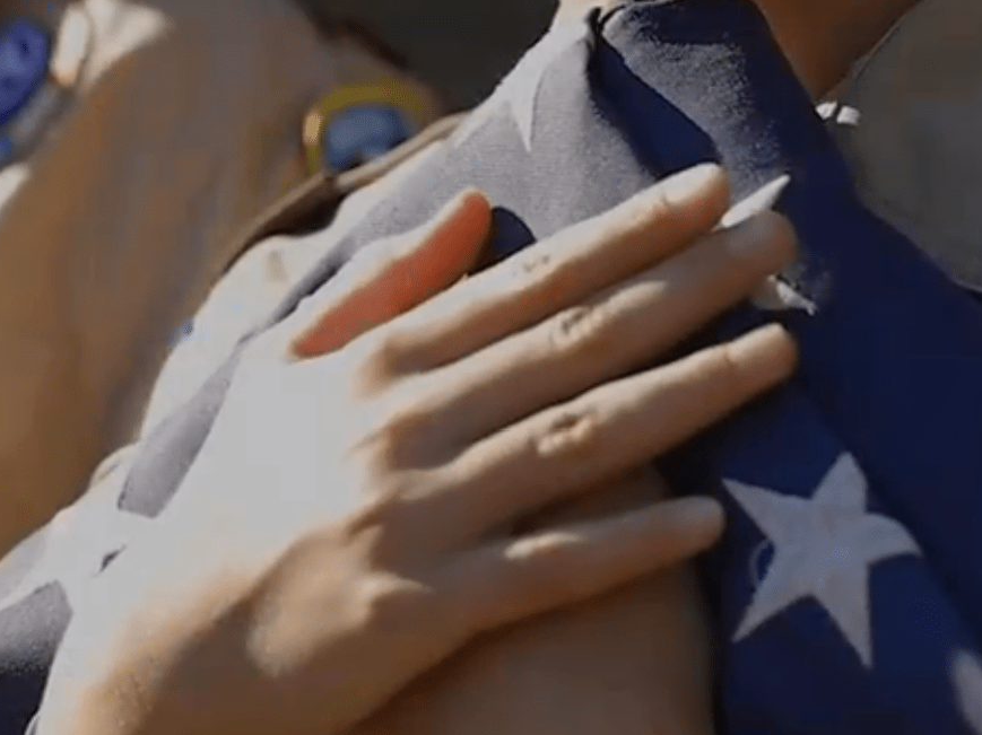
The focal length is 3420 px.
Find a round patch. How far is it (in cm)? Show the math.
Location: (364, 124)
Opposite edges: (304, 148), (428, 96)
Apparent size = √((428 − 304)² + (148 − 96)²) = 134 px
Physical size ≈ 3.8 cm
Distance from the camera = focal length × physical size ÷ apparent size = 3420 × 3.8 ÷ 134 = 97.0 cm
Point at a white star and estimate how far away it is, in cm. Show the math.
Location: (822, 552)
Opposite edges: (831, 466), (868, 667)
Apparent size = √((868 − 831)² + (667 − 466)²) = 204 px
Physical size ≈ 3.6 cm
Distance from the camera = focal length × physical size ÷ apparent size = 3420 × 3.6 ÷ 204 = 60.4 cm
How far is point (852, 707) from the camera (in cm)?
59.3
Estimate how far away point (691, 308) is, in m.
0.628
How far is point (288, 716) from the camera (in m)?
0.625
